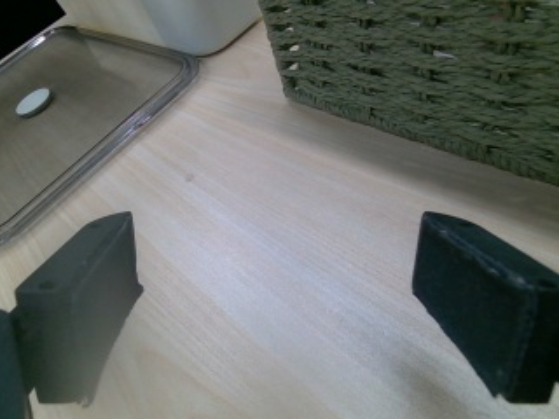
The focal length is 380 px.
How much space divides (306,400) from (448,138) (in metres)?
0.125

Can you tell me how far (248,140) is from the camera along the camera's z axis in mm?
222

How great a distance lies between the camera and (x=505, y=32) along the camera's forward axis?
0.129 m

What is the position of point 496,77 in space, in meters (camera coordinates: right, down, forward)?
(0.077, -0.047, 0.142)

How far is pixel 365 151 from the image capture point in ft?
0.637

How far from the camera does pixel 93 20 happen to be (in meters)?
0.374

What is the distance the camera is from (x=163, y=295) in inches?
6.78

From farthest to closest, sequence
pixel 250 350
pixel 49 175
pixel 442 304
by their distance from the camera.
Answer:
pixel 49 175 → pixel 250 350 → pixel 442 304

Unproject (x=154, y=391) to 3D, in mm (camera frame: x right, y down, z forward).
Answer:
(-50, 73, 146)

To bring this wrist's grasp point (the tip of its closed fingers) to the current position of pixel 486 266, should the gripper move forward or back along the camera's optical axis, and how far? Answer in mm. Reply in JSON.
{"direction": "back", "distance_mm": 38}

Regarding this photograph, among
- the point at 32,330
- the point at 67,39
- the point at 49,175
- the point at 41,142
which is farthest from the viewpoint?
the point at 67,39

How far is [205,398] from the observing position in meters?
0.140

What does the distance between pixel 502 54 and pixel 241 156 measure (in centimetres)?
12.8

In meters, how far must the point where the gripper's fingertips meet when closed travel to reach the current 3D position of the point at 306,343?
0.055

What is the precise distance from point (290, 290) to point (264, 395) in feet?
0.135

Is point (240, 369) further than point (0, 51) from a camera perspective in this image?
No

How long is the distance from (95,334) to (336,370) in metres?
0.091

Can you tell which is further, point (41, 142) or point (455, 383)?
point (41, 142)

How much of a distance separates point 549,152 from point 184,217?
0.160 metres

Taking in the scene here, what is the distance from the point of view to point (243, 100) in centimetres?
24.8

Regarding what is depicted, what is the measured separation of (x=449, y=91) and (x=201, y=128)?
14.5 cm

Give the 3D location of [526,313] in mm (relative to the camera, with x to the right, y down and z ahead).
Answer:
(41, 17, 67)

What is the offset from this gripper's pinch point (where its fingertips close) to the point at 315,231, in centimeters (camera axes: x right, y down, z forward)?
(1.8, 0.4, 6.0)

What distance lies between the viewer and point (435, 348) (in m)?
0.133

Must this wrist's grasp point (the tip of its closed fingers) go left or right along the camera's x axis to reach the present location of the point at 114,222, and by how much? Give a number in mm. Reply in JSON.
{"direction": "left", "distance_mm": 38}

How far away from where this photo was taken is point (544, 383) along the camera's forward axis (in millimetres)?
72

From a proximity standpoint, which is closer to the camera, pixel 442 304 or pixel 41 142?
pixel 442 304
